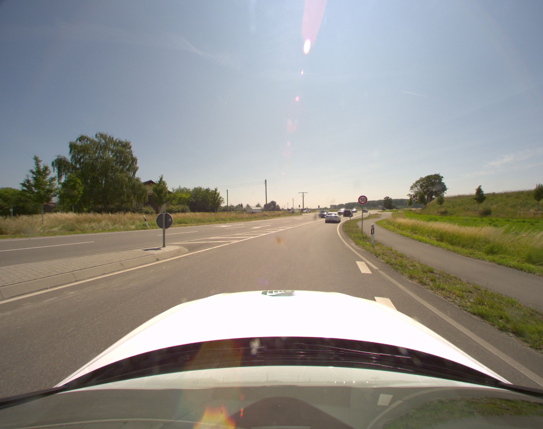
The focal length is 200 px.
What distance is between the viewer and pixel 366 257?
7156 millimetres

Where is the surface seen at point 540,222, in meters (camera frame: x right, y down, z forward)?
(36.83, 1.28, 28.20)

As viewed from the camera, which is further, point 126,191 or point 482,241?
point 126,191

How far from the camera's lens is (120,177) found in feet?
118

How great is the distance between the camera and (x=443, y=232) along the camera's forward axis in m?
12.6

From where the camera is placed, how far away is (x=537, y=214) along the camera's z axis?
34.9 meters

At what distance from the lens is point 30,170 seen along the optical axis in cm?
1596

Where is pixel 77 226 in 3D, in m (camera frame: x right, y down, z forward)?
(-15.46, 1.03, 15.88)

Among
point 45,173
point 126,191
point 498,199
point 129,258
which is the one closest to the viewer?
point 129,258

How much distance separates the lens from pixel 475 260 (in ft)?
24.9

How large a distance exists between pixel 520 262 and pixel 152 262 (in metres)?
12.6

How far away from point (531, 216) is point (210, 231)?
5273 centimetres

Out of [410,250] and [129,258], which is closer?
[129,258]

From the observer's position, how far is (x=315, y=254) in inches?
297

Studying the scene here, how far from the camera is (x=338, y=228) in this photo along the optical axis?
19321 mm

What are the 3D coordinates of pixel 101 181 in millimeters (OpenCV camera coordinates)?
(-29545, -5295, 34450)

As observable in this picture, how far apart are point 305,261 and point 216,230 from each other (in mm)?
11217

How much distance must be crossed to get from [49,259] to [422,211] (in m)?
77.2

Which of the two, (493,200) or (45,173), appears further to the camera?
(493,200)

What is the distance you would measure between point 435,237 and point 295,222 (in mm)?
16729

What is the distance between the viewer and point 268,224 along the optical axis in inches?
897

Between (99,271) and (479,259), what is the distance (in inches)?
482

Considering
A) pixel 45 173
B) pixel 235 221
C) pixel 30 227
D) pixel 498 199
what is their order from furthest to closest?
pixel 498 199 > pixel 235 221 > pixel 45 173 > pixel 30 227
